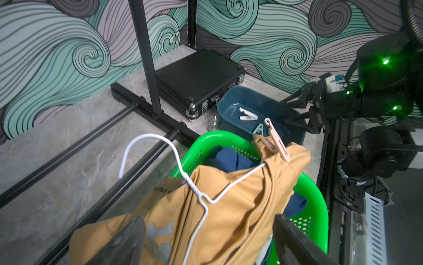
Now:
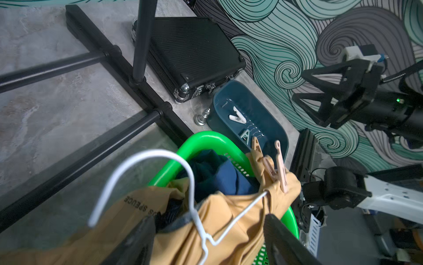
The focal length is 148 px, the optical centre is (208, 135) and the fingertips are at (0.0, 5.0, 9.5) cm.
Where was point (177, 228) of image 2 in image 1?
[177, 188]
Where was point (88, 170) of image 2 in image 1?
[134, 182]
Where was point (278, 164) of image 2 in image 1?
[273, 138]
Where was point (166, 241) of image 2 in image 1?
[171, 197]
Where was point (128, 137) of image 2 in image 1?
[157, 153]
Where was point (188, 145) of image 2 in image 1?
[195, 146]
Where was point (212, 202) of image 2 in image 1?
[202, 170]
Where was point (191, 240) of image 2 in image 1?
[189, 197]
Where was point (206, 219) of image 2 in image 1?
[198, 182]
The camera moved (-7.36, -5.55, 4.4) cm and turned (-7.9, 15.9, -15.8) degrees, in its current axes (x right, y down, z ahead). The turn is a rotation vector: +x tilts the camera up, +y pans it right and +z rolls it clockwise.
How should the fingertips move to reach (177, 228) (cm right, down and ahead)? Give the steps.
In image 1: (177, 188)
Lens distortion: small
Corrected for the turn = (177, 188) rotated by (7.9, -15.9, 15.8) degrees = (121, 154)
Shift in y = 154 - 228 = -74 px
Pixels from centre = 154 - 135 = 19 px
Depth = (focal length * move down - pixels from centre * move ahead) / shift = (148 * (-5.55) - 19 * 4.4) / (-74) = (-821.4 - 83.6) / (-74) = -905 / (-74) = 12.2 cm
Right of the camera ~ -2.6 cm
Down from the camera ~ 7.1 cm
Offset = (right, down, depth) - fingertips = (-2.6, 7.1, 12.2) - (0.0, 5.0, 9.5) = (-2.6, 2.1, 2.7) cm
If I closed now, would that point be between the fingertips? no
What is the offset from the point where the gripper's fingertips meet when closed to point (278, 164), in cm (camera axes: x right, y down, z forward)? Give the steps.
In image 1: (273, 138)
Lens distortion: small
Corrected for the turn = (273, 138) rotated by (7.9, -15.9, 15.8) degrees = (228, 129)
Shift in x = 228 - 278 = -50 px
Pixels from centre = 228 - 208 = 20 px
Depth = (focal length * move right - pixels from centre * move ahead) / shift = (148 * (-7.36) - 20 * 4.4) / (-50) = (-1089.28 - 88) / (-50) = -1177.28 / (-50) = 23.5 cm
Right of the camera ~ 11.1 cm
Down from the camera ~ 4.3 cm
Offset = (right, down, depth) - fingertips = (11.1, 4.3, 23.5) - (0.0, 5.0, 9.5) = (11.1, -0.7, 14.0) cm
If I closed now, would that point be between the fingertips? no
